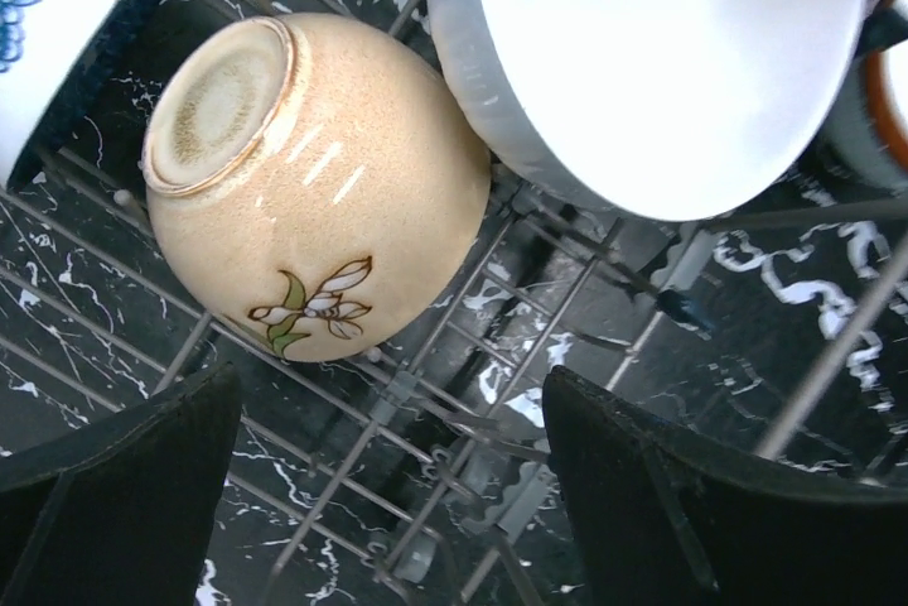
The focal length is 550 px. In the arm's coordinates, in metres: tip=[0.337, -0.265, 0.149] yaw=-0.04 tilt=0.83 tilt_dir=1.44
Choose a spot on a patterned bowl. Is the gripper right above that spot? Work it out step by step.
Patterned bowl: pixel (9, 59)
Where the gripper would land: (368, 329)
Gap right in the picture ≈ -0.094 m
Gap up in the picture ≈ 0.079 m
Picture right, in the arm's axes = (cos(yaw), sin(yaw)) = (cos(-0.04), sin(-0.04)) = (0.999, -0.040)
Picture up, in the arm's axes = (-sin(yaw), cos(yaw)) = (0.040, 0.999)
Move = gap right × picture right + gap up × picture up = -0.094 × (0.999, -0.040) + 0.079 × (0.040, 0.999) = (-0.091, 0.083) m
Target = tip + move = (0.337, -0.265) + (-0.091, 0.083) = (0.246, -0.182) m
Distance to move = √((-0.091)² + 0.083²) = 0.123 m
Lined up (within 0.02 m)? 0.123 ≥ 0.02, so no
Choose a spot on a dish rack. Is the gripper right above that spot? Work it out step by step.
Dish rack: pixel (406, 546)
Where the gripper would land: (368, 329)
Gap right in the picture ≈ 0.021 m
Gap up in the picture ≈ -0.115 m
Picture right, in the arm's axes = (cos(yaw), sin(yaw)) = (cos(-0.04), sin(-0.04)) = (0.999, -0.040)
Picture up, in the arm's axes = (-sin(yaw), cos(yaw)) = (0.040, 0.999)
Move = gap right × picture right + gap up × picture up = 0.021 × (0.999, -0.040) + (-0.115) × (0.040, 0.999) = (0.016, -0.116) m
Target = tip + move = (0.337, -0.265) + (0.016, -0.116) = (0.353, -0.381) m
Distance to move = √(0.016² + (-0.116)²) = 0.117 m
Lined up (within 0.02 m)? 0.117 ≥ 0.02, so no
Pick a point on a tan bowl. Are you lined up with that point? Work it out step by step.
Tan bowl: pixel (317, 160)
Where the gripper would land: (368, 329)
Gap right in the picture ≈ -0.019 m
Gap up in the picture ≈ 0.056 m
Picture right, in the arm's axes = (cos(yaw), sin(yaw)) = (cos(-0.04), sin(-0.04)) = (0.999, -0.040)
Picture up, in the arm's axes = (-sin(yaw), cos(yaw)) = (0.040, 0.999)
Move = gap right × picture right + gap up × picture up = -0.019 × (0.999, -0.040) + 0.056 × (0.040, 0.999) = (-0.017, 0.057) m
Target = tip + move = (0.337, -0.265) + (-0.017, 0.057) = (0.320, -0.208) m
Distance to move = √((-0.017)² + 0.057²) = 0.059 m
Lined up (within 0.02 m)? 0.059 ≥ 0.02, so no
